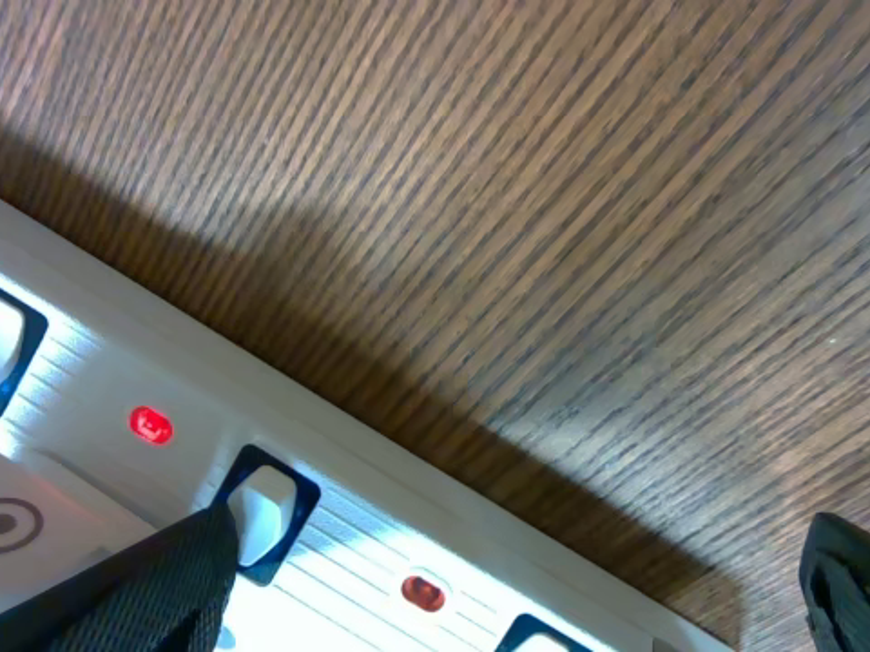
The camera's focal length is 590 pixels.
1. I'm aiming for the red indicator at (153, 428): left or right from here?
The red indicator at (153, 428)? left.
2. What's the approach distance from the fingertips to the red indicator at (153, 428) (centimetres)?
Approximately 1.0 centimetres.
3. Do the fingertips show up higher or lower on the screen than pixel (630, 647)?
The fingertips are higher in the frame.
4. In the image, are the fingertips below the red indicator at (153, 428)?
Yes.
